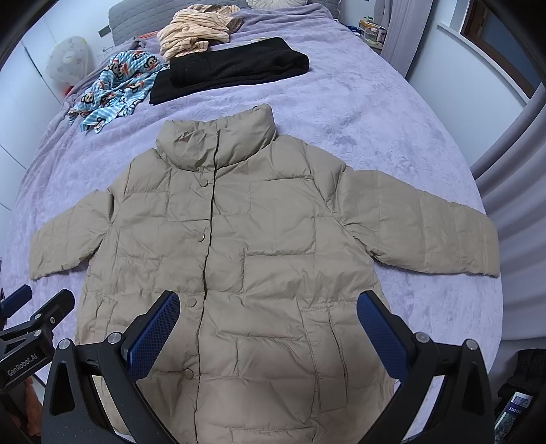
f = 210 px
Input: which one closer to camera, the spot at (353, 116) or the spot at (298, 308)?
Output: the spot at (298, 308)
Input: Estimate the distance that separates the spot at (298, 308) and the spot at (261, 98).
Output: 472 mm
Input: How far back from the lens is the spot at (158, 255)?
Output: 305 mm
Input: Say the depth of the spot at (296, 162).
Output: 361 mm
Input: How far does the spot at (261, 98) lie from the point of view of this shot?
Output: 446 mm
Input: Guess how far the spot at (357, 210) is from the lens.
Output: 320 mm
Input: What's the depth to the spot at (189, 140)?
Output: 359 mm
